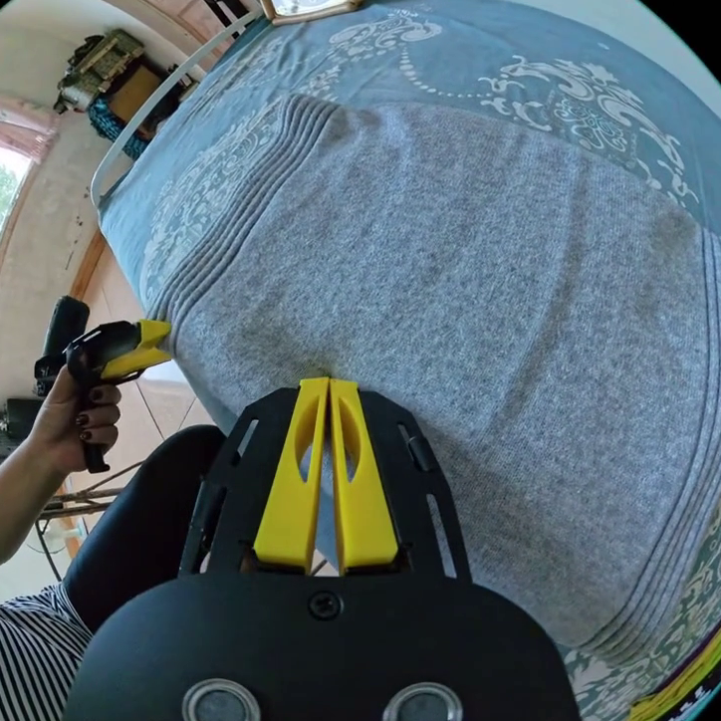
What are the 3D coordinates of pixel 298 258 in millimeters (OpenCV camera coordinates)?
(-58, -100, 257)

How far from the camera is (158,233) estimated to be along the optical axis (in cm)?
45.1

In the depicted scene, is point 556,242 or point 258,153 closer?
point 556,242

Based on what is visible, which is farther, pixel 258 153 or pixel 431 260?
pixel 258 153

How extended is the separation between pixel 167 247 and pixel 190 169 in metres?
0.215

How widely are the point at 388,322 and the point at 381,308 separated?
0.015 metres

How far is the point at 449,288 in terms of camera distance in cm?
20.3

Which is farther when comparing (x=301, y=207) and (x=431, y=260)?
(x=301, y=207)

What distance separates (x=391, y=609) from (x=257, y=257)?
301 mm

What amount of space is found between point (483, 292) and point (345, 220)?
0.483 ft

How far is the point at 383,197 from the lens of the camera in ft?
0.814

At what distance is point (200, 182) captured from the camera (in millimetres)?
433

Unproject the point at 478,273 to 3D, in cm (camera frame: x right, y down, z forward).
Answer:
(9.1, -6.8, 20.3)

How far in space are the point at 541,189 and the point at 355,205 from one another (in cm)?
17.5

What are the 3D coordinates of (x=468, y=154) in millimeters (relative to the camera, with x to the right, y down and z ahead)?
(112, -205, 229)

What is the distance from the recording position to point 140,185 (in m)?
0.572

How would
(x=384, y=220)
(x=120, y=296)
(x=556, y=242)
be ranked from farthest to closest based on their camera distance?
(x=120, y=296)
(x=384, y=220)
(x=556, y=242)

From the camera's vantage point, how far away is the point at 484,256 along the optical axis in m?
0.203

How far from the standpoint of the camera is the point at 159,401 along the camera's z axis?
1.327 m

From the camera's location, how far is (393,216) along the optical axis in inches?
9.40

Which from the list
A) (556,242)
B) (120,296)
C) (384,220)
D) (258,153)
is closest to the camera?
(556,242)

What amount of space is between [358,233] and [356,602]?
0.263 m

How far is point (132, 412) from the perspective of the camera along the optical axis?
4.629 ft
